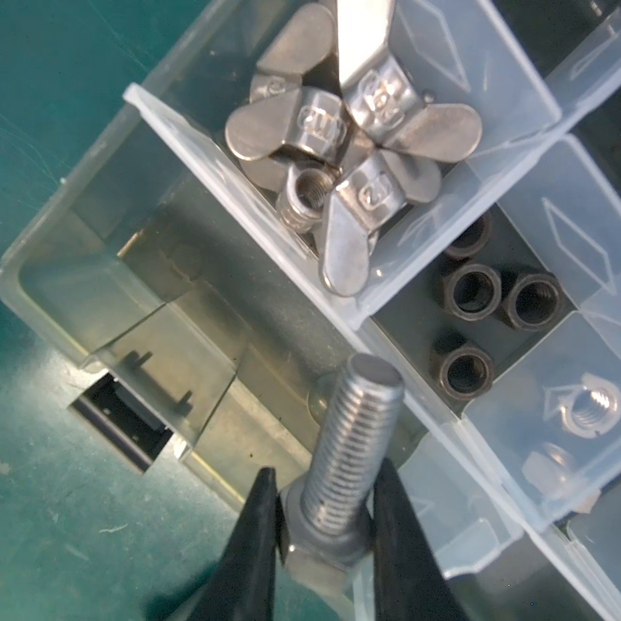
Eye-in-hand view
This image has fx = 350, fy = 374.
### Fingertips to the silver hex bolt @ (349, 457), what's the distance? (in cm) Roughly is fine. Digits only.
3

